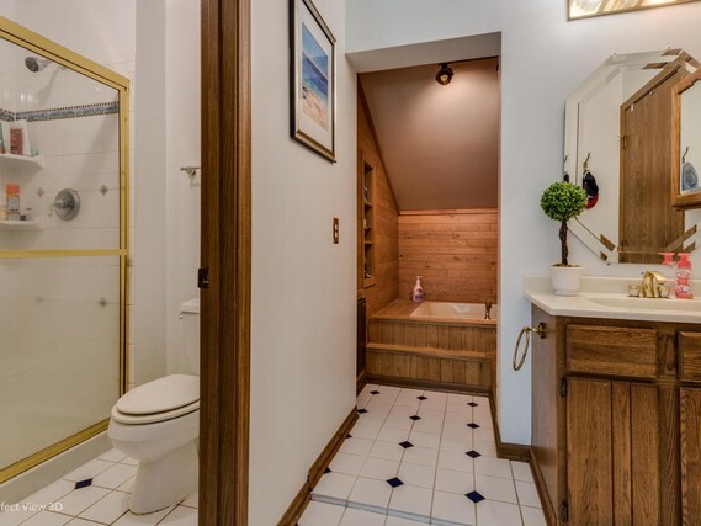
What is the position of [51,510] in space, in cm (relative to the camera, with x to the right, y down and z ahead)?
(-128, 106, 151)

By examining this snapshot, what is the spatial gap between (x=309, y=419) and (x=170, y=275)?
1205mm

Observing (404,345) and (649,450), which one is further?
(404,345)

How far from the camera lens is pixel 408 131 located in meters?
3.07

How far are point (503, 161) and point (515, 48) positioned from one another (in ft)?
1.96

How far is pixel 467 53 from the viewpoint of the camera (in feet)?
6.74

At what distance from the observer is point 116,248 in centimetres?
208

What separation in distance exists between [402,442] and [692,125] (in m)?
2.17

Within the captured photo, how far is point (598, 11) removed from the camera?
1673 millimetres

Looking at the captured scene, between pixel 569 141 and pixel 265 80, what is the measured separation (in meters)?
1.51

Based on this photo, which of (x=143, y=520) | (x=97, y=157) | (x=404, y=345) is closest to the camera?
(x=143, y=520)

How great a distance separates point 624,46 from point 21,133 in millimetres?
3153

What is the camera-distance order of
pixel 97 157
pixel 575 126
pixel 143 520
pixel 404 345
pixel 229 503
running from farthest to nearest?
pixel 404 345 → pixel 97 157 → pixel 575 126 → pixel 143 520 → pixel 229 503

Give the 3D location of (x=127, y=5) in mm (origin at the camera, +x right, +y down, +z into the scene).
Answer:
(-1313, -1518, 2071)

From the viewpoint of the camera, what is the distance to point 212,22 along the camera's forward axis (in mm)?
1090

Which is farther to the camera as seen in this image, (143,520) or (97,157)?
(97,157)

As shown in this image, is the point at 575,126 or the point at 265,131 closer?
the point at 265,131

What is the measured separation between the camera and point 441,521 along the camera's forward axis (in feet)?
4.58

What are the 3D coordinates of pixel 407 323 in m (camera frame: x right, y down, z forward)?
(0.48, 0.51, 2.89)

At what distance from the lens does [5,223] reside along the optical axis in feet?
5.90

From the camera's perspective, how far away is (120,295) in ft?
6.88

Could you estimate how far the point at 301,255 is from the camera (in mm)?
1536

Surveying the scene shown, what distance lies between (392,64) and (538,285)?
162cm
